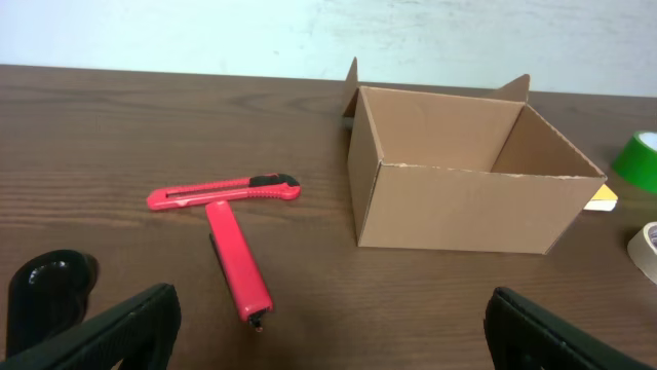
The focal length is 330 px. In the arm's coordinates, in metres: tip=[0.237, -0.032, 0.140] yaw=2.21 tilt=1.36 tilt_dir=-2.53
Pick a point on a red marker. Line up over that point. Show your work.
Red marker: pixel (237, 260)
Where the gripper would land: below the picture
Offset right in the picture ≈ -0.054 m
Offset up in the picture ≈ 0.101 m
Picture right, in the arm's axes = (cos(yaw), sin(yaw)) = (cos(2.21), sin(2.21)) = (-0.597, 0.803)
Picture up, in the arm's axes = (-sin(yaw), cos(yaw)) = (-0.803, -0.597)
Move = offset right · picture right + offset up · picture up = -0.054 · (-0.597, 0.803) + 0.101 · (-0.803, -0.597) = (-0.049, -0.104) m
Goal = tip + move = (0.237, -0.032) + (-0.049, -0.104) = (0.188, -0.136) m
Length of the move = √((-0.049)² + (-0.104)²) = 0.115 m
Lined up to begin with (within 0.02 m)? 0.115 ≥ 0.02, so no
